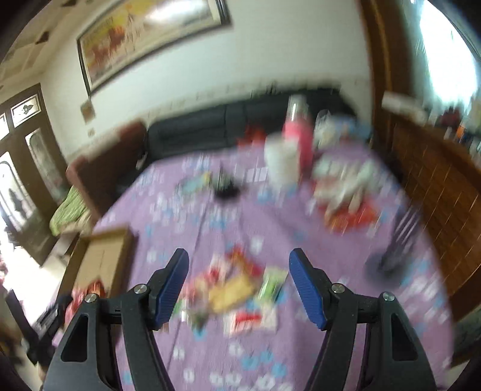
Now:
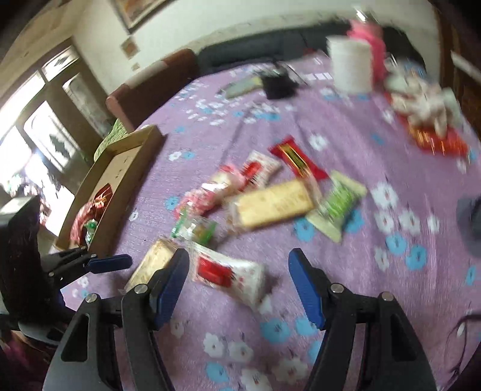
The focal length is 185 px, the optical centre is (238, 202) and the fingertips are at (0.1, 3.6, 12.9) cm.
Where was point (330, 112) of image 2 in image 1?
[265, 217]
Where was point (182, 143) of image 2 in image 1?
[155, 246]
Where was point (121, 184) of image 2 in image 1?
[114, 280]
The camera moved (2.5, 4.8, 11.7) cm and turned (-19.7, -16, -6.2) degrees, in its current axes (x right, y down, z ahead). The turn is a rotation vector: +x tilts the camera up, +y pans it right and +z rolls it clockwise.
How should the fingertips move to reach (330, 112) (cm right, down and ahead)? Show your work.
Match in image 1: (265, 217)
Lens distortion: too large to triangulate
Estimated depth ≈ 22.6 cm
Right of the camera ≈ 13.6 cm
Down from the camera ≈ -13.4 cm
Offset = (right, down, depth) − fingertips = (13.6, -13.4, 22.6) − (0.1, 3.6, 12.9) = (13.5, -17.0, 9.7) cm
Between the fingers? no
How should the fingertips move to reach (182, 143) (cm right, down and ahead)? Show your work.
Match in image 1: (155, 246)
Lens distortion: too large to triangulate
Estimated depth ≈ 31.5 cm
Right of the camera ≈ -10.2 cm
Down from the camera ≈ -10.6 cm
Offset = (right, down, depth) − fingertips = (-10.2, -10.6, 31.5) − (0.1, 3.6, 12.9) = (-10.3, -14.2, 18.6) cm
Between the fingers? no
